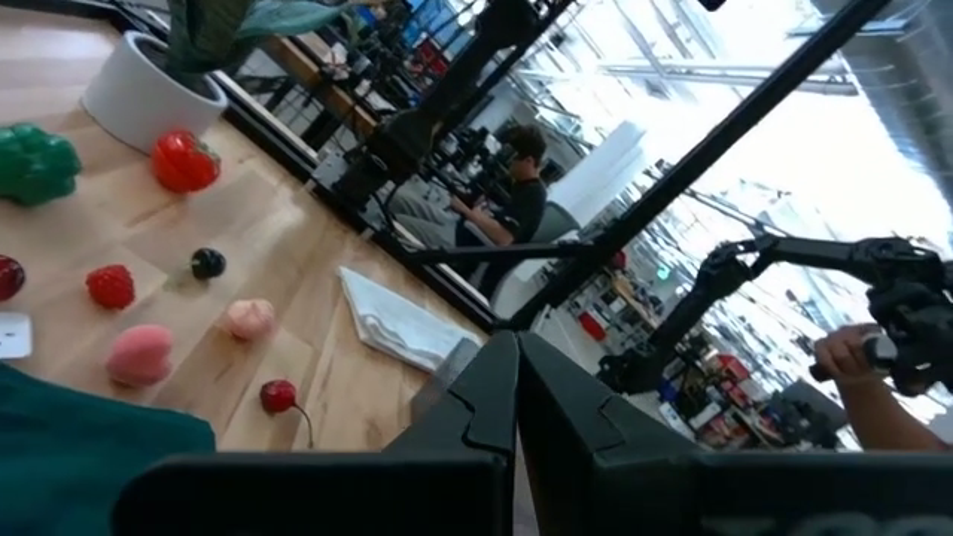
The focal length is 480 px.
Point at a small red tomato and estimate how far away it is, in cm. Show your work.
Pixel: (186, 164)
Opposite edges: (162, 184), (203, 143)
Apparent size = √((203 - 162)² + (184 - 143)²) = 58 px
Actual size ≈ 5.1 cm
Distance = focal length × actual size / apparent size = 480 × 5.1 / 58 = 42.2 cm
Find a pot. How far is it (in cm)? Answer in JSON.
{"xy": [140, 104], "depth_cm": 42.8}
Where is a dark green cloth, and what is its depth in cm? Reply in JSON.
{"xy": [81, 439], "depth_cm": 21.7}
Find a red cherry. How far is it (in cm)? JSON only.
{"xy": [279, 393], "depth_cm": 33.1}
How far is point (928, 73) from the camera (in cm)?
204.4
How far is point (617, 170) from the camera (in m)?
4.253
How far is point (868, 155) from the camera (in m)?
2.817
